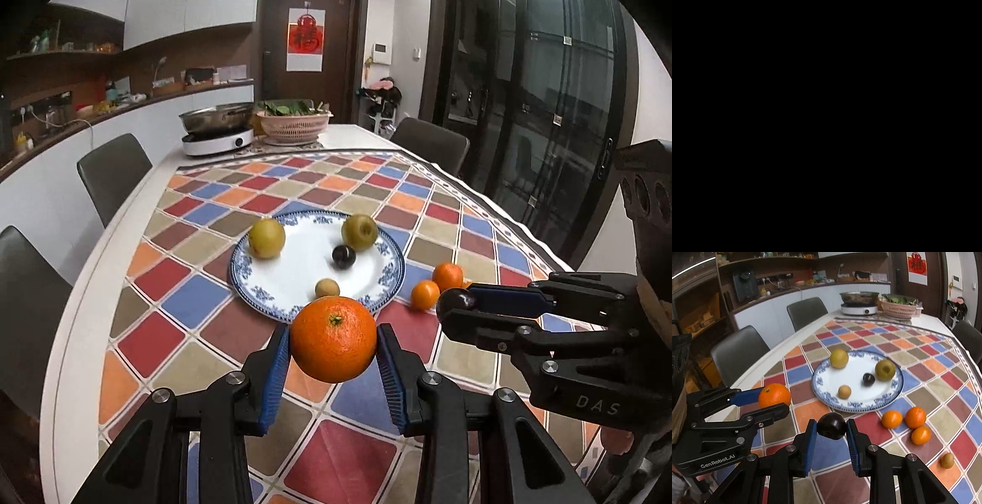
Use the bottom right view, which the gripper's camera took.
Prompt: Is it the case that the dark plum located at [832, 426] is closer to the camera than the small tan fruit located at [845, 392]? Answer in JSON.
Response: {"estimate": true}

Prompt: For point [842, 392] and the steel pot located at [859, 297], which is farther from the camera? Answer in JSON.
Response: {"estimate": "steel pot located at [859, 297]"}

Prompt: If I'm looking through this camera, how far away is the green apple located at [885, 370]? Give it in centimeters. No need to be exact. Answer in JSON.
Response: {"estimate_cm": 27}

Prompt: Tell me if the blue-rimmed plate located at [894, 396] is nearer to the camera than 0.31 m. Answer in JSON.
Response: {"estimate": true}

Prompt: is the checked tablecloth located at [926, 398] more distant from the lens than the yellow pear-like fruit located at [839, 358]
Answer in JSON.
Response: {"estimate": false}

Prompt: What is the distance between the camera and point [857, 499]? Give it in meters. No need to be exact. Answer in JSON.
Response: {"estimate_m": 0.12}

